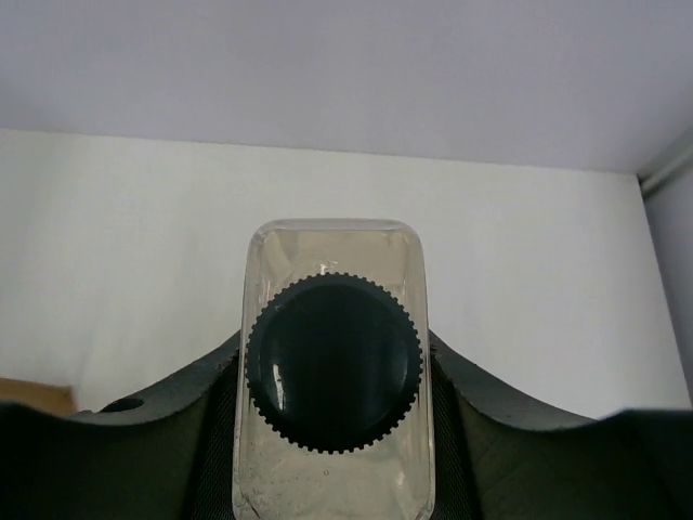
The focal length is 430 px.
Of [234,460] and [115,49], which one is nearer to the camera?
[234,460]

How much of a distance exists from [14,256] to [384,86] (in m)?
0.524

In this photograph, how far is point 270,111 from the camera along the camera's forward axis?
555 millimetres

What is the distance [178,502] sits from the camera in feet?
0.216

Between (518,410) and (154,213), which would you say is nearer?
(518,410)

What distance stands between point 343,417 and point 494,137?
1.854 ft

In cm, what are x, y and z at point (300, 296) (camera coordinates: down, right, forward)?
(0.7, -1.0, 9.2)

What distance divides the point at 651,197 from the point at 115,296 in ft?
2.534

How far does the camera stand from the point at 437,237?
1.913ft

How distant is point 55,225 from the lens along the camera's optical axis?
22.42 inches

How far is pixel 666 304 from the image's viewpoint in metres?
0.556

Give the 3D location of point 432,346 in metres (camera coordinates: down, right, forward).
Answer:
(0.023, 0.024, 0.119)

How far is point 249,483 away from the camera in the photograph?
10.4cm

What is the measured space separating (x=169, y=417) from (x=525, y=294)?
0.557m

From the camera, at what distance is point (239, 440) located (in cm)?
9.8

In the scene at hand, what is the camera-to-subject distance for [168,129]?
23.85 inches
